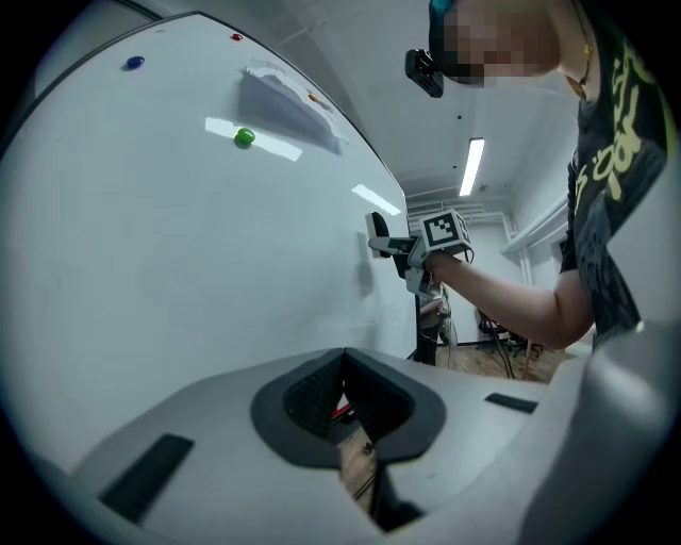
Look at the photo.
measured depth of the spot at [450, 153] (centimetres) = 216
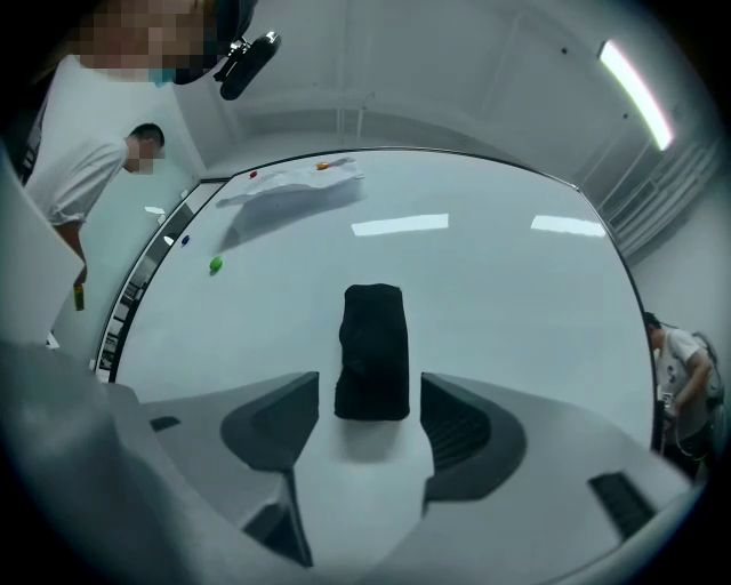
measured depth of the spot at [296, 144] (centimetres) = 156
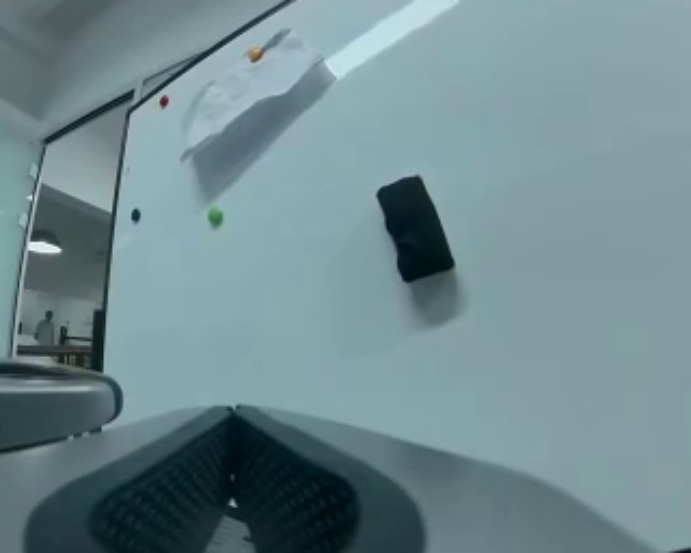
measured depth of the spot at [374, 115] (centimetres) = 42
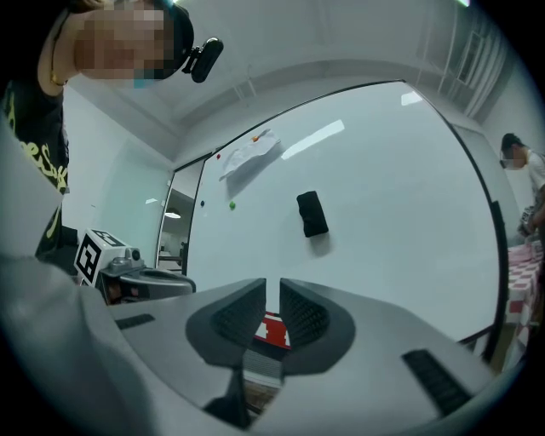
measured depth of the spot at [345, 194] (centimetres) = 29
